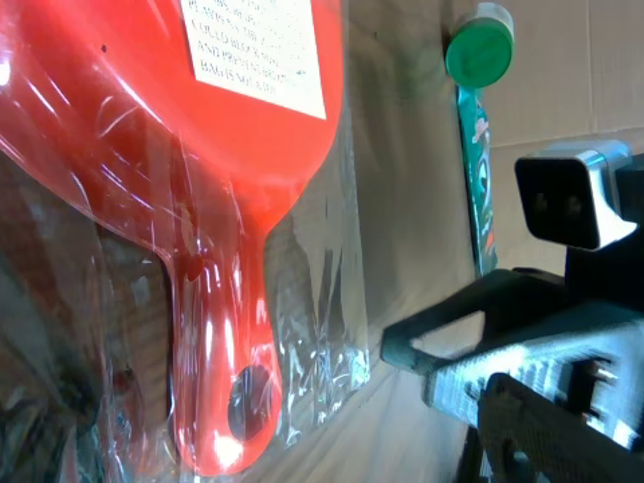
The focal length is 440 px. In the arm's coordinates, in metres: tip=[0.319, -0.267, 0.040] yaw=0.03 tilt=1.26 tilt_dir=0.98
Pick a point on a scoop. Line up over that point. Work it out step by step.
Scoop: pixel (181, 160)
Going straight down, the gripper lands at: (165, 401)
Offset right in the picture ~ -0.022 m, after correcting for the viewing angle (in raw pixels, the point is right of the landing spot)
Offset up in the picture ~ 0.057 m
Picture right, in the arm's axes = (cos(yaw), sin(yaw)) = (cos(0.03), sin(0.03)) = (1.000, 0.030)
Picture up, in the arm's axes = (-sin(yaw), cos(yaw)) = (-0.030, 1.000)
Move = offset right * picture right + offset up * picture up = -0.022 * (1.000, 0.030) + 0.057 * (-0.030, 1.000) = (-0.024, 0.056) m
Target = tip + move = (0.319, -0.267) + (-0.024, 0.056) = (0.295, -0.211) m
Length of the move = sqrt((-0.024)**2 + 0.056**2) = 0.061 m
Already lined up (within 0.02 m)? 0.061 >= 0.02, so no
